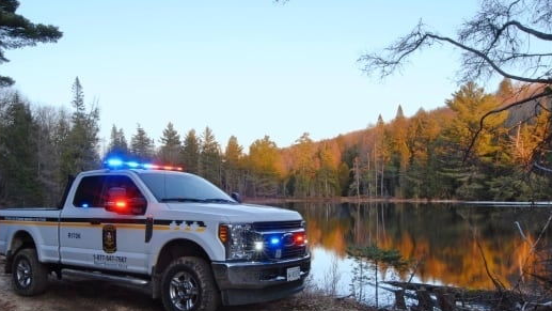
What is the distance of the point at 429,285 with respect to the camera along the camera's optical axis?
1272cm

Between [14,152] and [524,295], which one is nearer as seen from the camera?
[524,295]

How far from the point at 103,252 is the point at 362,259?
9460 millimetres

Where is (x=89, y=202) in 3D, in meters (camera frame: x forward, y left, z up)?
(8.00, 2.93, -0.74)

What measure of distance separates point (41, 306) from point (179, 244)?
105 inches

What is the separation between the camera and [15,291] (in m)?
8.68

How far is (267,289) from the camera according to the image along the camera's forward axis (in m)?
6.69

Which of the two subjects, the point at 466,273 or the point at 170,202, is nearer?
the point at 170,202

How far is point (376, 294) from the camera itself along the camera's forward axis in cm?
1235

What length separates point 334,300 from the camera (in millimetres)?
8867

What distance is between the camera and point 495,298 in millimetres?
9565

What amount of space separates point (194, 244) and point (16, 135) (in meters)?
49.5

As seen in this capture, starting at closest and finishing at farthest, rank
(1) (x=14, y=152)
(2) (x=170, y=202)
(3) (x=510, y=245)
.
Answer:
(2) (x=170, y=202), (3) (x=510, y=245), (1) (x=14, y=152)

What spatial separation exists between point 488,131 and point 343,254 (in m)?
13.3

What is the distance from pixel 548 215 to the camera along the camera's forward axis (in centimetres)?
857

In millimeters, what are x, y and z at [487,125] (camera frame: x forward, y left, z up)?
(12575, -5158, 729)

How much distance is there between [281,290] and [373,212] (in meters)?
57.6

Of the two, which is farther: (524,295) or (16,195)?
(16,195)

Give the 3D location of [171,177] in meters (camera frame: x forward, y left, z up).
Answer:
(7.99, 1.64, -0.35)

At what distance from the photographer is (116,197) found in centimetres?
721

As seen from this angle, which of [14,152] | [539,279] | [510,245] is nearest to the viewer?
[539,279]

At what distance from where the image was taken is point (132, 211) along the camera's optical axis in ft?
23.6

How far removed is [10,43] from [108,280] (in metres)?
13.5
